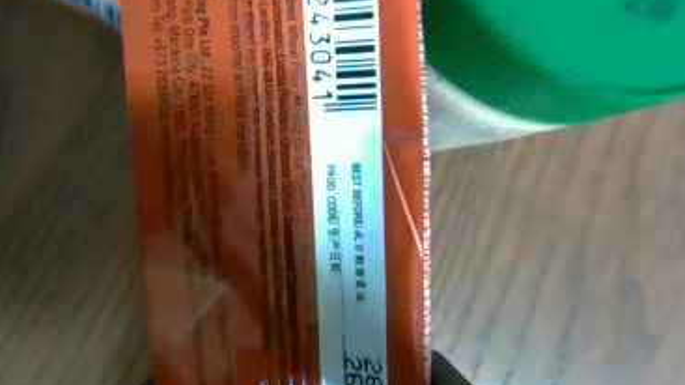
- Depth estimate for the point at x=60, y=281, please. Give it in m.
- Approximately 0.148 metres.
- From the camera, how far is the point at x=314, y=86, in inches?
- Approximately 2.9 inches.
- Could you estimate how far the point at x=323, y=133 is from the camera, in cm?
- Approximately 7.4 centimetres.
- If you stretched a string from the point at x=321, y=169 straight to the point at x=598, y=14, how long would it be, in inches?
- Approximately 2.0 inches.
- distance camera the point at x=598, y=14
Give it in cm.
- Approximately 9.4 centimetres.
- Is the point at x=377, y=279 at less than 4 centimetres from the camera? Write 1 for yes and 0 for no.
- 0
